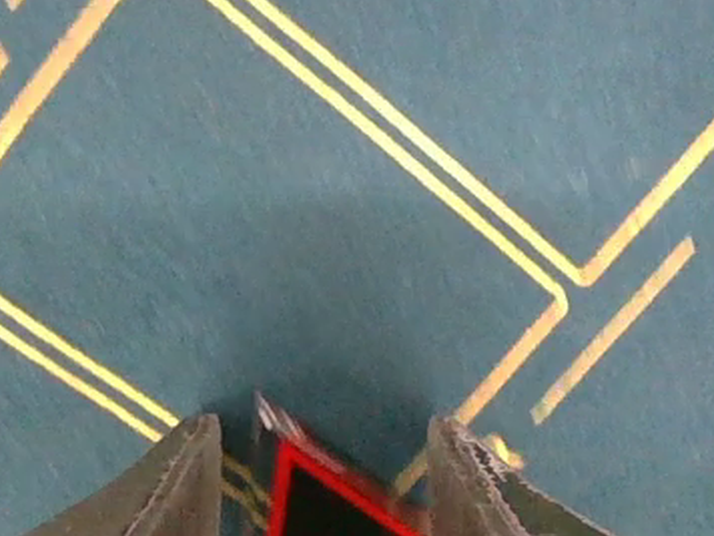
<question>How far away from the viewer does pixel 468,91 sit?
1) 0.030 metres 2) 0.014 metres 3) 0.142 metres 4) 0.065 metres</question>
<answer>3)</answer>
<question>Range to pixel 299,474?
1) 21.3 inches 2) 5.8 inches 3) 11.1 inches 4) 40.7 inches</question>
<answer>2)</answer>
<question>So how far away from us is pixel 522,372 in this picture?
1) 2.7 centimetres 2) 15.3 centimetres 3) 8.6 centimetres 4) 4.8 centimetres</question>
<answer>2)</answer>
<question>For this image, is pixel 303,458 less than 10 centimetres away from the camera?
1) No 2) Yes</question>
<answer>1)</answer>
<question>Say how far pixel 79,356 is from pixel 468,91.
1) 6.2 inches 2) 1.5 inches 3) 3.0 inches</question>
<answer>3)</answer>
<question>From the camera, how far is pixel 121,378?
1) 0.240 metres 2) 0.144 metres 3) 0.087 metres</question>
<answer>2)</answer>
